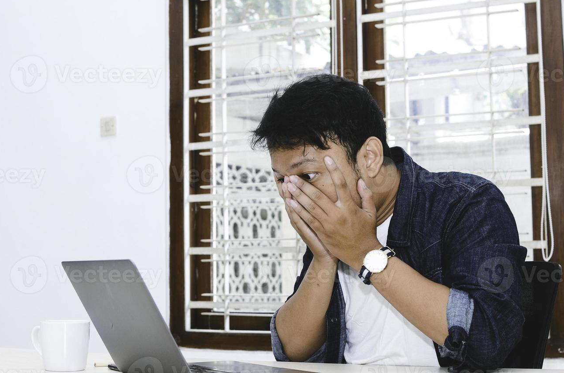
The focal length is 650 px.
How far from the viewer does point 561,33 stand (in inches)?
78.1

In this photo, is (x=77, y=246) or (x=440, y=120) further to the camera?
(x=77, y=246)

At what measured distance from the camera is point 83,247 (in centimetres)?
255

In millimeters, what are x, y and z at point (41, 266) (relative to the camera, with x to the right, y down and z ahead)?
(-971, 324, 2618)

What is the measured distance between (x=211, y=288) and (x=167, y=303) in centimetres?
17

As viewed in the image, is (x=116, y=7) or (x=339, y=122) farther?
(x=116, y=7)

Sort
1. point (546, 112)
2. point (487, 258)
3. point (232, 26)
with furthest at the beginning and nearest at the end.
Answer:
point (232, 26), point (546, 112), point (487, 258)

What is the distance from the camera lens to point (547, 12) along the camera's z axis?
2.00 metres

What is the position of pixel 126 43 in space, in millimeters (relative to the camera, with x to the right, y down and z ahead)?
(-610, -560, 2539)

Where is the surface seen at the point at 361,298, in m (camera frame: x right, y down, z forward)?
(0.17, 0.23, 1.35)

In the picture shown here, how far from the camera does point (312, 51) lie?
2.36 m

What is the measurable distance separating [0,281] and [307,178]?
192cm

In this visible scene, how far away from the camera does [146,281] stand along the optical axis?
95.6 inches

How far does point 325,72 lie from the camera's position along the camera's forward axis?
2.34m

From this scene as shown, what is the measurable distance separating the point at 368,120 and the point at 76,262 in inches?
24.8

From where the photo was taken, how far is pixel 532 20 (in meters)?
2.07

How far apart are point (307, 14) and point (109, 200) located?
1039 millimetres

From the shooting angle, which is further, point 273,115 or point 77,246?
point 77,246

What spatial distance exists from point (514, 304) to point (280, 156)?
50 cm

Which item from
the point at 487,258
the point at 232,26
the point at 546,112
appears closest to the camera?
the point at 487,258

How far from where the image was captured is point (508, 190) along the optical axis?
2.07 m

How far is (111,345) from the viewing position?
3.35 feet

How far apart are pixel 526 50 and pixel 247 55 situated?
998 millimetres
